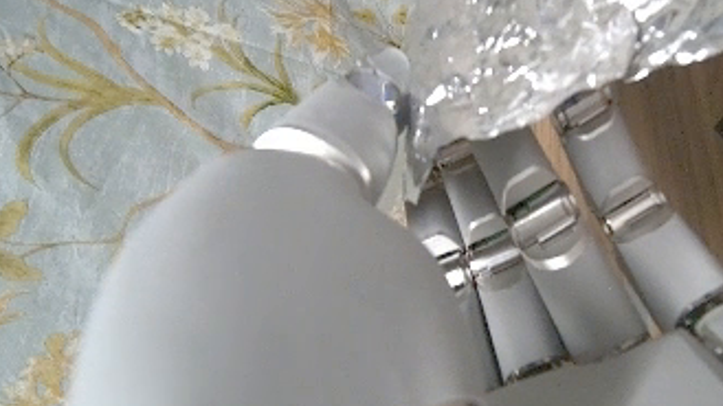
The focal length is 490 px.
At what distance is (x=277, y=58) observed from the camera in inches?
23.32

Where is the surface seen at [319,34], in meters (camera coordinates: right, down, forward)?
(-0.042, -0.184, 0.635)

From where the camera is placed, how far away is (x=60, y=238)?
1.383ft

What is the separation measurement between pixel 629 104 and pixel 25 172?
461 millimetres

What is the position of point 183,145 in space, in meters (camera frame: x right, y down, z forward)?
(-0.151, -0.044, 0.496)

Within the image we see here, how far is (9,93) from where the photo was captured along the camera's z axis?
1.535ft

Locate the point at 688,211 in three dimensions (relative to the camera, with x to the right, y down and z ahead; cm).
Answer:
(21.6, 0.4, 28.5)

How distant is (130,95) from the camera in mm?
505

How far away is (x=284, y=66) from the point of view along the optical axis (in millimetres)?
589

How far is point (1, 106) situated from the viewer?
1.508ft

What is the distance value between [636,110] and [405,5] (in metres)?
0.438

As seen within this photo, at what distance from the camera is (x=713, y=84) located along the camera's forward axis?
0.284m

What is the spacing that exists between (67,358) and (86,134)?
17.2 centimetres

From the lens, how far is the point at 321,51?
0.622 meters

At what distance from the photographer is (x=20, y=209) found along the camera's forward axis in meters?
0.424
